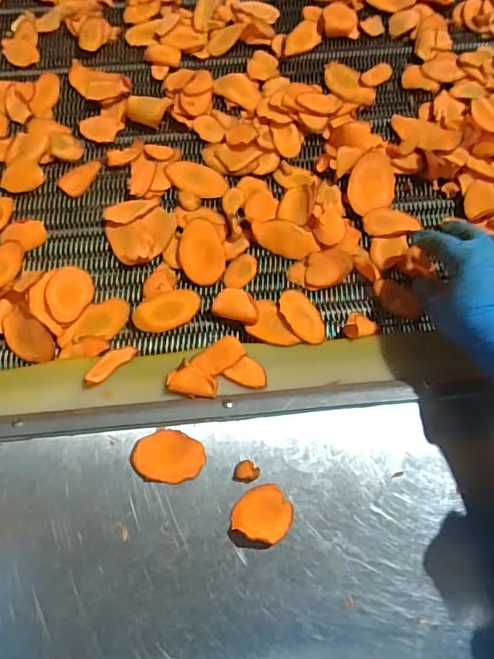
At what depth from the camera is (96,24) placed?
0.600 m

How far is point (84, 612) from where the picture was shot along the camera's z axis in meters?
0.327

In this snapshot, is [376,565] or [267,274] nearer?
[376,565]

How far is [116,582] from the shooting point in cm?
33.4

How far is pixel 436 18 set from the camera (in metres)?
0.617

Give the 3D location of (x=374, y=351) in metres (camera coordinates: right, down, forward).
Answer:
(0.112, 0.019, 0.428)

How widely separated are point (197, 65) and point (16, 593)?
579mm

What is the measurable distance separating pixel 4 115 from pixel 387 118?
1.434ft

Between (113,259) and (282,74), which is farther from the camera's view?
(282,74)

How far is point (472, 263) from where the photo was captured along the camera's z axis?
36.7cm

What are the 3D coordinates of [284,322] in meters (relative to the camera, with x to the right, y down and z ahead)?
(0.035, -0.007, 0.458)

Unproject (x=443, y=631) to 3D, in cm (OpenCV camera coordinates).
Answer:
(13.1, 20.2, 32.4)

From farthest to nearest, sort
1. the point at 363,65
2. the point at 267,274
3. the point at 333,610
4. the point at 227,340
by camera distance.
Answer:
the point at 363,65, the point at 267,274, the point at 227,340, the point at 333,610

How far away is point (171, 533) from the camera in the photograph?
0.345 meters

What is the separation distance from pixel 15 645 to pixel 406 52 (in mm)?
714

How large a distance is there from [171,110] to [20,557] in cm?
46.7

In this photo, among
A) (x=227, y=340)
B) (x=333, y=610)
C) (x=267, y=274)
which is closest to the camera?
(x=333, y=610)

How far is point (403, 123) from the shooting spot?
55.4cm

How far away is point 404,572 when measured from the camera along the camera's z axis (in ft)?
1.108

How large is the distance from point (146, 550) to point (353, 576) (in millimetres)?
145

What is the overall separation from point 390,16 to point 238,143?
11.82 inches

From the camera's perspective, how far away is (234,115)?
559 millimetres

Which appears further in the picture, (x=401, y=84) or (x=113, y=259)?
(x=401, y=84)
